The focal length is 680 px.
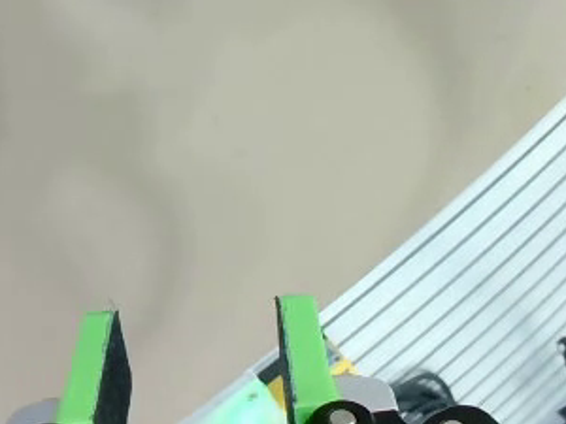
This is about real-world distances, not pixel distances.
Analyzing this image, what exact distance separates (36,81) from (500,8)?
30.1cm

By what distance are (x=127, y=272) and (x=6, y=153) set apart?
0.099m

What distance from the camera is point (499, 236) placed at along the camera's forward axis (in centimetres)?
68.8

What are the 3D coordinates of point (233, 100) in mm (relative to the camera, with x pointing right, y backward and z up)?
(-28, -380, 62)

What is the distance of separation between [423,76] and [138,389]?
0.268m

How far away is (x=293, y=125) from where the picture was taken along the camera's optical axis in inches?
15.74

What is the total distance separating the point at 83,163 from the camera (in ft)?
1.175

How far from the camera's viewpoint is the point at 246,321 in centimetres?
43.3

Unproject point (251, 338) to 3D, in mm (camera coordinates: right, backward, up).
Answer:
(-19, -439, -82)

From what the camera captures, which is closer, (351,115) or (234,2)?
(234,2)

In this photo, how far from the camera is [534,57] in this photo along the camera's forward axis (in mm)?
458

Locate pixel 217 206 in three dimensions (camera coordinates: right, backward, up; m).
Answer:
(-0.038, -0.398, 0.003)

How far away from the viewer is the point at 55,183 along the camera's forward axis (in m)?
0.355

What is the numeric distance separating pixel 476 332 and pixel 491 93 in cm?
34.8

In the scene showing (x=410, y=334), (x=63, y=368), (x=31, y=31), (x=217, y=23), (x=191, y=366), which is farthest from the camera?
(x=410, y=334)

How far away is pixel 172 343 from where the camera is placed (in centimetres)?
41.8

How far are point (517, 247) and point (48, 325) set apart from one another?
50.6cm

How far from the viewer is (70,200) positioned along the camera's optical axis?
0.362 metres

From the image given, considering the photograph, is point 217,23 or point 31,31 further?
point 217,23

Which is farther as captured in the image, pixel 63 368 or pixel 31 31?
pixel 63 368

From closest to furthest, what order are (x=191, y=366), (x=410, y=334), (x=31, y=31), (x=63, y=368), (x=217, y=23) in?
1. (x=31, y=31)
2. (x=217, y=23)
3. (x=63, y=368)
4. (x=191, y=366)
5. (x=410, y=334)

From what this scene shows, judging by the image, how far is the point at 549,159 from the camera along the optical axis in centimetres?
68.4

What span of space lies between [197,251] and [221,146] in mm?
65
